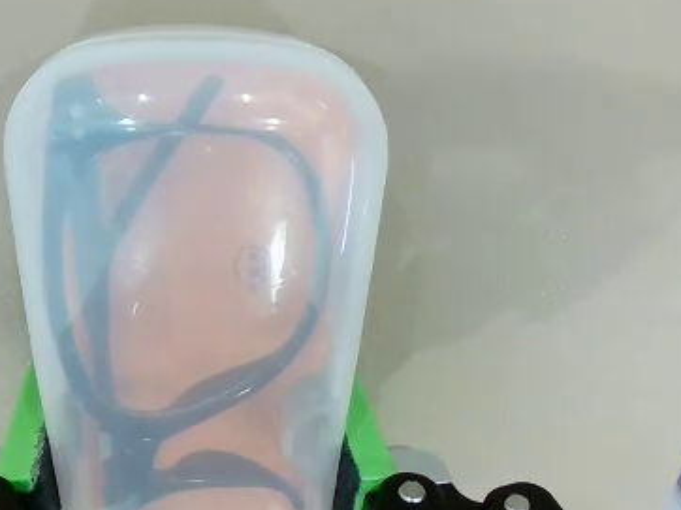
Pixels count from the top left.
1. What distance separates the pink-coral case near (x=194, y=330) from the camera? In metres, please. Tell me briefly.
Somewhere near 0.108 m.
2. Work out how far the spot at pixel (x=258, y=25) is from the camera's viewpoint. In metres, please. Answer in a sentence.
It's roughly 0.121 m from the lens.
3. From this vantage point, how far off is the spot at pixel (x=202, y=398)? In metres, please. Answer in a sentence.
Its depth is about 0.113 m.
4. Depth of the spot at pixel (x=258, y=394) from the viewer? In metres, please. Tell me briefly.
0.115 m, roughly.
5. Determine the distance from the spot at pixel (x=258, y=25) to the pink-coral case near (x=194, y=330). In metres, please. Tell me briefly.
Looks like 0.057 m.
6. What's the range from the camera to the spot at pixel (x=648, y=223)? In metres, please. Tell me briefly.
Around 0.158 m.
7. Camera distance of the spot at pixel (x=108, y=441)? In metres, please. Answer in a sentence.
It's 0.113 m away.
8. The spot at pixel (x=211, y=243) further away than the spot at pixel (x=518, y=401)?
no
